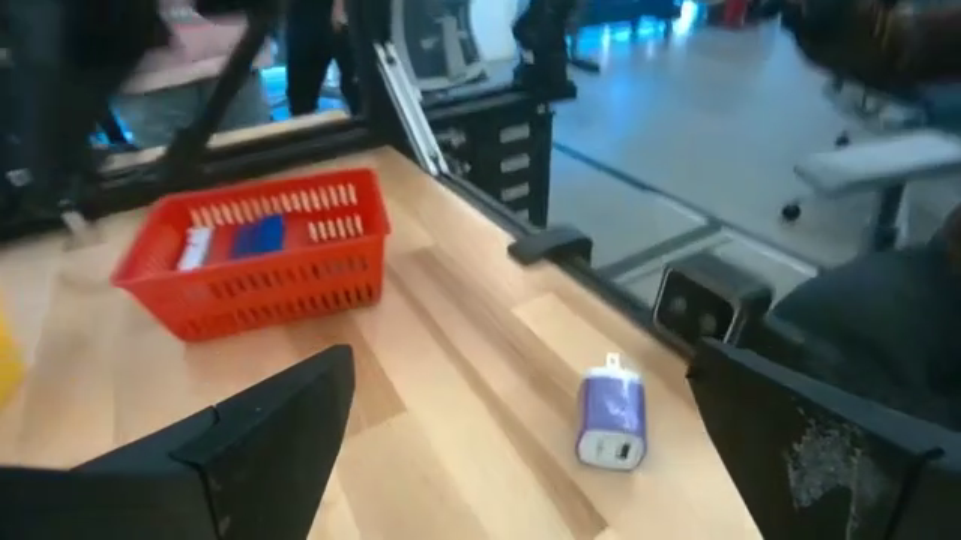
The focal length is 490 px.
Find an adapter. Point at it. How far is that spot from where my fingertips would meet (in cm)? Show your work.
Where the fingertips would meet: pixel (528, 359), depth ≈ 11.0 cm
Adapter: pixel (614, 420), depth ≈ 20.4 cm
Forward = object depth - fingertip depth = 20.4 - 11.0 = 9.4 cm
Right of the fingertips ≈ 4.5 cm
Down from the fingertips ≈ 4.2 cm
Straight-line distance = √(forward² + right² + down²) = √(9.4² + 4.5² + 4.2²) = 11.2 cm
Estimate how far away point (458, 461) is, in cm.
22.4
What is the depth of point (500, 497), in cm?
20.9
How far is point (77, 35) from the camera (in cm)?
15.9
